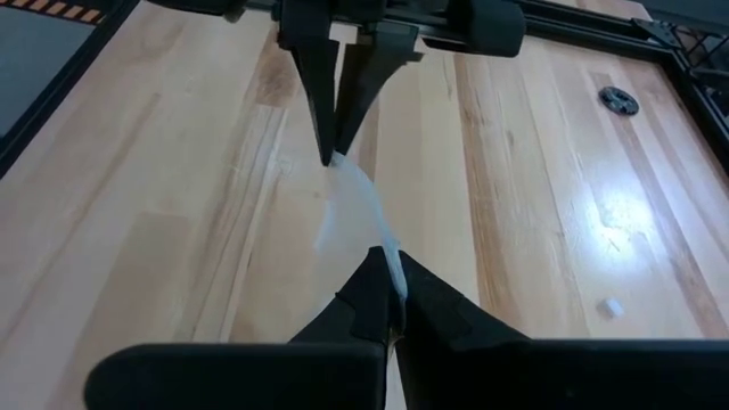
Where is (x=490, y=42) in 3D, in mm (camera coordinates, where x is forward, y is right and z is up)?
(191, 66, 83)

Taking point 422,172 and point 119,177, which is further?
point 422,172

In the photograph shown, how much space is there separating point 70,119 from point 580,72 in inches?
23.61

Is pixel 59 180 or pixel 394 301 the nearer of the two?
pixel 394 301

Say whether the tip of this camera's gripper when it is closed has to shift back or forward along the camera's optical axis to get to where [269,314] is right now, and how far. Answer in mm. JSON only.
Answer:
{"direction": "forward", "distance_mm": 156}

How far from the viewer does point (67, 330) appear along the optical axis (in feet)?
0.78

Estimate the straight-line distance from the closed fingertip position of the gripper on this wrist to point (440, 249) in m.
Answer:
0.22

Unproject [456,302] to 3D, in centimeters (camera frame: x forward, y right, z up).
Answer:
(7.2, 1.8, -2.0)

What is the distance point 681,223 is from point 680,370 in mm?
461

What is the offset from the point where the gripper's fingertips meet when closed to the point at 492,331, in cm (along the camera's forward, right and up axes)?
(-4.8, 1.1, -0.3)

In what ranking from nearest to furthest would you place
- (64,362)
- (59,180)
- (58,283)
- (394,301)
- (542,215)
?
(394,301)
(64,362)
(58,283)
(59,180)
(542,215)

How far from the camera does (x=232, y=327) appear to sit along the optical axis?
25.6cm

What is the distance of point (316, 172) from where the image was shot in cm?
34.0

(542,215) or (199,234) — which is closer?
(199,234)

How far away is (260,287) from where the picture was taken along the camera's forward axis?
274 millimetres

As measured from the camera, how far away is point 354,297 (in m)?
0.07

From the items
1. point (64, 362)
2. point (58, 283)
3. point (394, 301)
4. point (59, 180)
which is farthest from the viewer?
point (59, 180)

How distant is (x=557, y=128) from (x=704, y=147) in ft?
0.66

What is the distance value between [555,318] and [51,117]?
0.47 meters

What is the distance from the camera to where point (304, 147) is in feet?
1.16

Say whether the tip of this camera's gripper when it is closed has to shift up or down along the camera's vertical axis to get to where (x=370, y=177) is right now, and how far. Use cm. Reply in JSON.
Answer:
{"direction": "up", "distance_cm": 4.2}

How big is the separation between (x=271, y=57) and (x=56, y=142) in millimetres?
221

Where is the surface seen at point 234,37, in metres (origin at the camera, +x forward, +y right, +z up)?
(0.426, -0.149, 0.191)

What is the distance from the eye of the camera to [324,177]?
0.34 metres

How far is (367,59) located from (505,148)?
25.9cm

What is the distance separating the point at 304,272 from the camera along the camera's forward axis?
11.27 inches

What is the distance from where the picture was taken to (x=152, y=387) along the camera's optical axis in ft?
0.11
